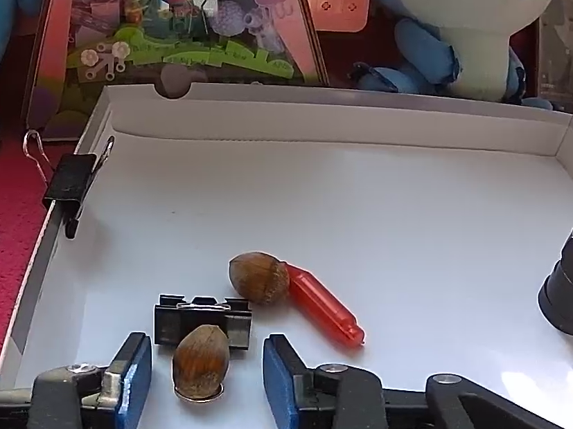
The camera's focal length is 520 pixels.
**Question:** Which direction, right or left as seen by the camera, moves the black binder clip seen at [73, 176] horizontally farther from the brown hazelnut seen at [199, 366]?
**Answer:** Left.

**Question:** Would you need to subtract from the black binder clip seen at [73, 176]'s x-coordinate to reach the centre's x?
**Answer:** No.

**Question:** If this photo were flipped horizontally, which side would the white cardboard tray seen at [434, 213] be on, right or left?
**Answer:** Left.

